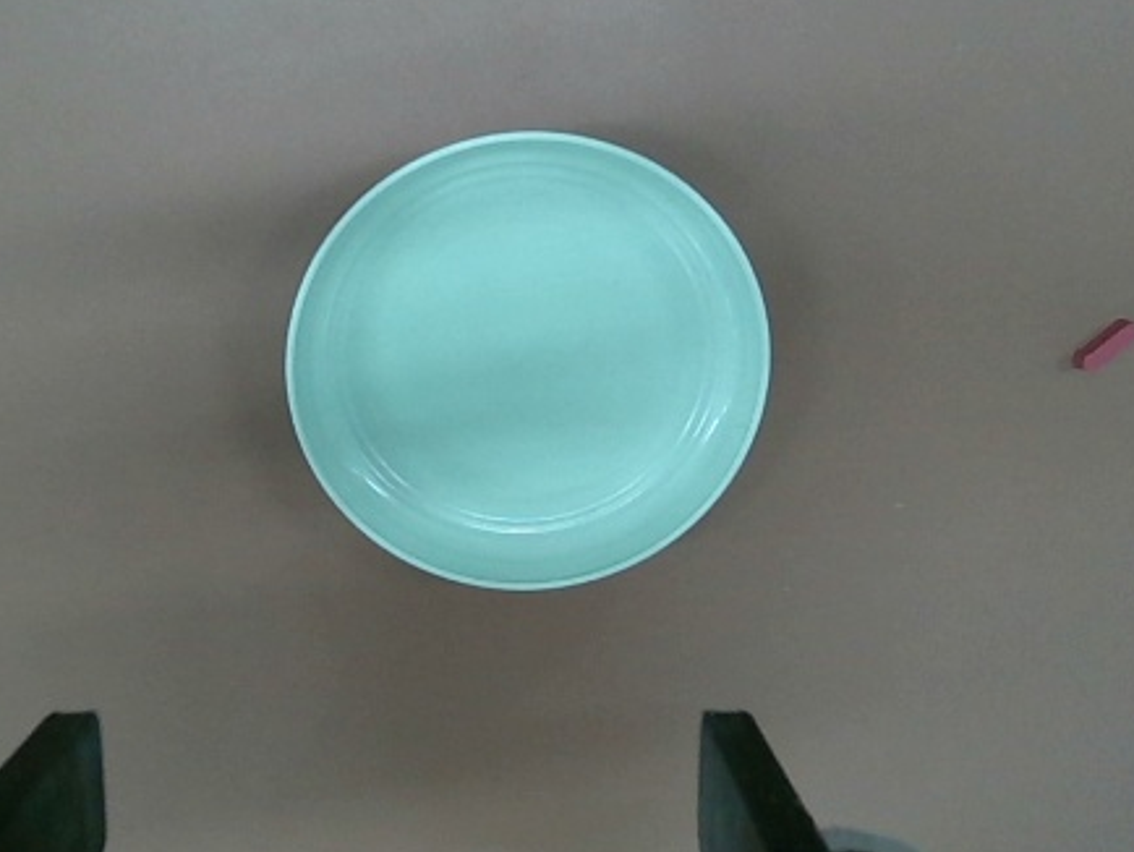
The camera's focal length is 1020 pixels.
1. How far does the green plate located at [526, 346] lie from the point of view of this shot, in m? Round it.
About 0.43 metres.
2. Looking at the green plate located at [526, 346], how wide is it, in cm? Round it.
About 20 centimetres.
